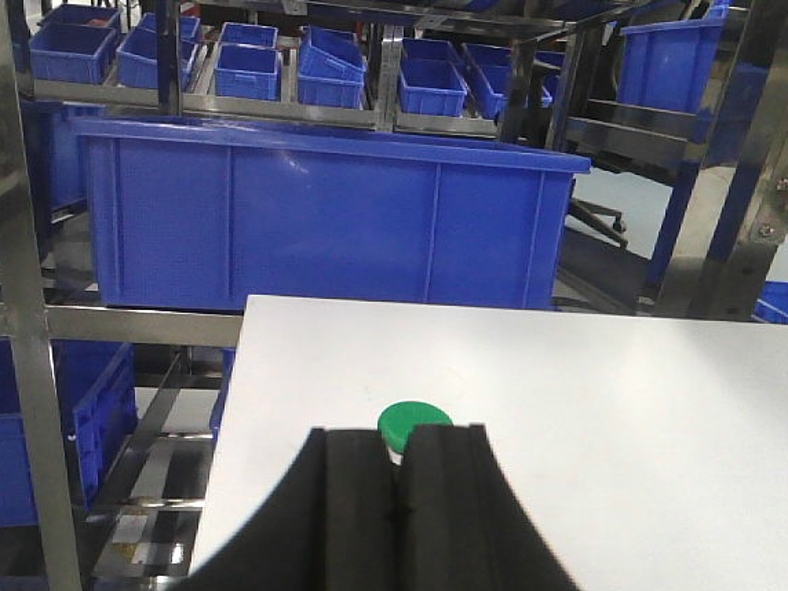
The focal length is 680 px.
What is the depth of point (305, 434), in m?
0.425
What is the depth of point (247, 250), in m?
0.630
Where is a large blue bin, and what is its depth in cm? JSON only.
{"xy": [331, 222], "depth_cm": 63.1}
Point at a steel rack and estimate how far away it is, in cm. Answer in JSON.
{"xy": [19, 317], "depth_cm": 64.0}
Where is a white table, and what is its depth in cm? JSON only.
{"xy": [633, 441], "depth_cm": 45.2}
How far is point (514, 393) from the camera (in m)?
0.490
